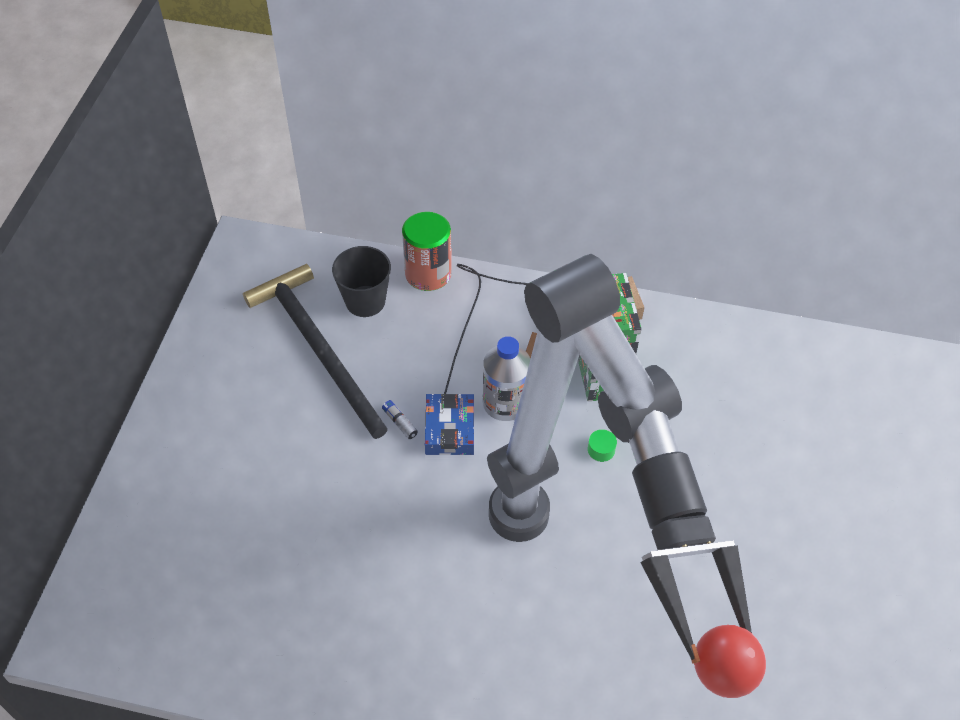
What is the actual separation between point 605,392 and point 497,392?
389 mm

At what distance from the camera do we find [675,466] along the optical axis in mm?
1200

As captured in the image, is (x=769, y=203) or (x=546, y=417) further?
(x=769, y=203)

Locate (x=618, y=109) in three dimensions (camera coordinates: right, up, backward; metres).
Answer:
(0.238, 0.431, -1.955)

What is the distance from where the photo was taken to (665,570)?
3.799 feet

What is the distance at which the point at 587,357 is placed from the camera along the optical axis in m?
1.142

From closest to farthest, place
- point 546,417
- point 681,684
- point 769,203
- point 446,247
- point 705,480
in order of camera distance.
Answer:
point 546,417, point 681,684, point 705,480, point 446,247, point 769,203

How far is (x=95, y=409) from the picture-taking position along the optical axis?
158.9 cm

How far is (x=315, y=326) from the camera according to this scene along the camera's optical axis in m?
1.720

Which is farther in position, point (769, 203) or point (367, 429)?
point (769, 203)

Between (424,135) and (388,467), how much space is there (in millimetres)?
758

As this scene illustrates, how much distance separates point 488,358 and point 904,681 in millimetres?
679

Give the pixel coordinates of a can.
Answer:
[427,251]

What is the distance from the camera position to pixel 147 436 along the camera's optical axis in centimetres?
163.0

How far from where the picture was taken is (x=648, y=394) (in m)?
1.218

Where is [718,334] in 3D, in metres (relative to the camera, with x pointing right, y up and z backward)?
(0.366, 0.039, -1.745)

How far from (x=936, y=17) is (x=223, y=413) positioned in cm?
120.0

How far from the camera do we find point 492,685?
4.674 ft
